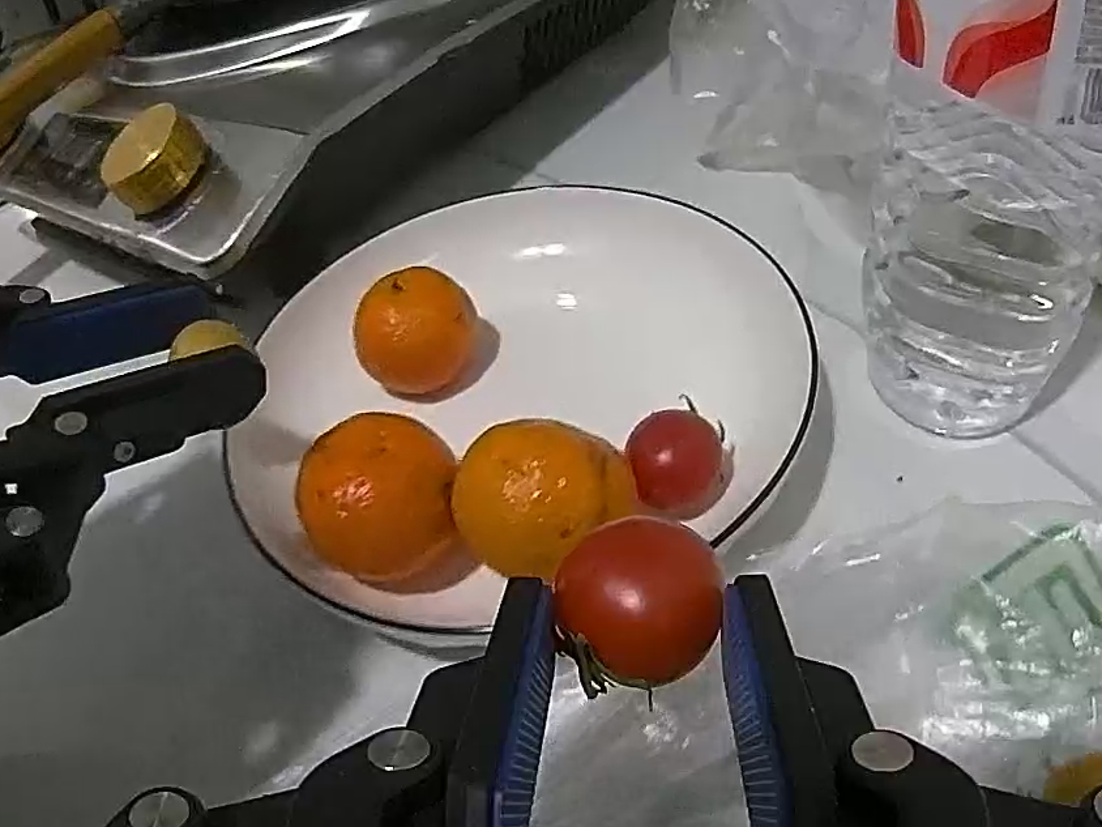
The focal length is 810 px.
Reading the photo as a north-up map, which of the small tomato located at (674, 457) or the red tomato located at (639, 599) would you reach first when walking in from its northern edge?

The small tomato

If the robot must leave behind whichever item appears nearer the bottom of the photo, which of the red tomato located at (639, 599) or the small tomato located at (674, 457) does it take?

The small tomato

